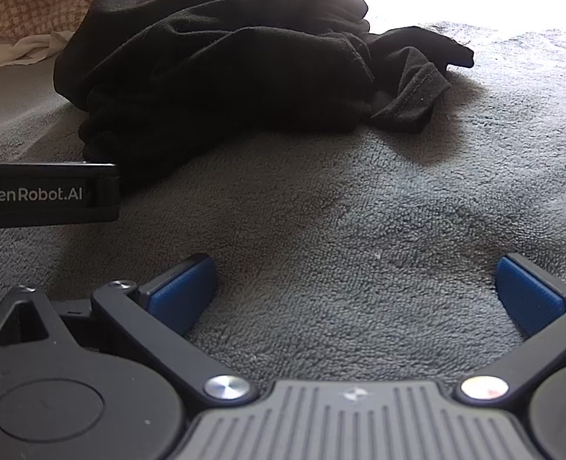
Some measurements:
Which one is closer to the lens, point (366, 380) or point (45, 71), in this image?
point (366, 380)
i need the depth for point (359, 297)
14.8 centimeters
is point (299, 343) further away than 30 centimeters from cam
no
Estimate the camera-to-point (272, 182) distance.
19.6 centimeters
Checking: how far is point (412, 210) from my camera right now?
17.5 centimeters
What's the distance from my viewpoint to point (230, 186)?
19.5 centimeters
